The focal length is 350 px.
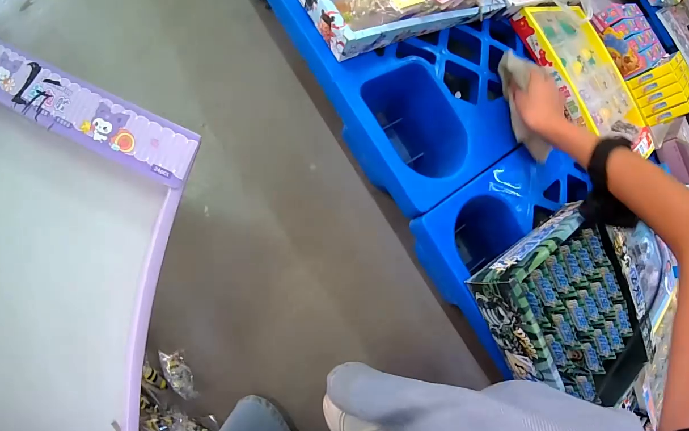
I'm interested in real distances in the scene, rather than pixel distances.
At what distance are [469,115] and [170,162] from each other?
348 millimetres

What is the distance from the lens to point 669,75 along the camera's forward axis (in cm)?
40.9

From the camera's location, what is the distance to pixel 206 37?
1.608ft

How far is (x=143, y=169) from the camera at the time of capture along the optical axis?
22.5 centimetres

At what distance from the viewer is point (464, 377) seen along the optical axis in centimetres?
48.2

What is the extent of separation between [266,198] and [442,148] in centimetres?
24.6

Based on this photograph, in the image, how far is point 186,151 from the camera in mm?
244

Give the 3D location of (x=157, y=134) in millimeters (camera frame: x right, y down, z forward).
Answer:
(-144, -59, 233)

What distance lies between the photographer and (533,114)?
1.147 ft

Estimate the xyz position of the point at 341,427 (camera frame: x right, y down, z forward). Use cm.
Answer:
(-1.6, 27.1, 39.4)

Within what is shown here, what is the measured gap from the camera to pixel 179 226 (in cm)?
44.4

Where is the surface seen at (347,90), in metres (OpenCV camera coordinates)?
(0.000, -0.138, 0.371)

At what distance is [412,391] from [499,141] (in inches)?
13.13

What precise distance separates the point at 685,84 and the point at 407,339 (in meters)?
0.758

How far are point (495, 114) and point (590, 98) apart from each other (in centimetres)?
23.1

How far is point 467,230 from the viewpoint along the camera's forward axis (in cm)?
48.9

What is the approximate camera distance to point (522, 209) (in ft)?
1.330
